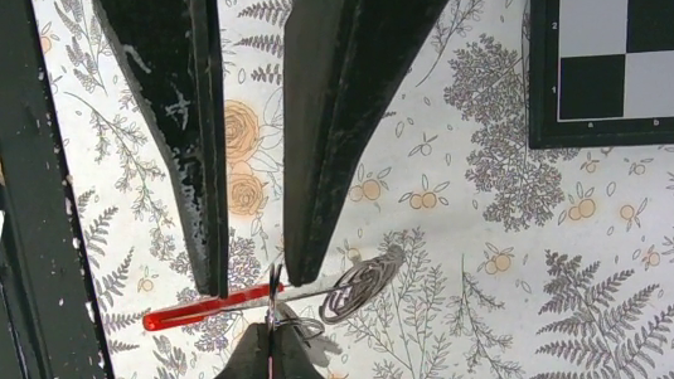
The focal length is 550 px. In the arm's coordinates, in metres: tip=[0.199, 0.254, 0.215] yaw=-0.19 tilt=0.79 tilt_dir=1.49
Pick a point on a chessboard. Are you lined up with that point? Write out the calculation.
Chessboard: pixel (668, 34)
Spot straight below the gripper: (311, 264)
Offset right in the picture: about 0.200 m
Offset up in the picture: about 0.130 m
Picture right, in the arm's axes = (cos(yaw), sin(yaw)) = (cos(-0.19), sin(-0.19)) = (0.982, -0.189)
Picture up, in the arm's axes = (-sin(yaw), cos(yaw)) = (0.189, 0.982)
Move = offset right * picture right + offset up * picture up = 0.200 * (0.982, -0.189) + 0.130 * (0.189, 0.982) = (0.221, 0.090) m
New position = tip + move = (0.199, 0.254) + (0.221, 0.090) = (0.420, 0.344) m
Length of the move = sqrt(0.221^2 + 0.090^2) = 0.239 m
Lined up (within 0.02 m)? 0.239 >= 0.02, so no
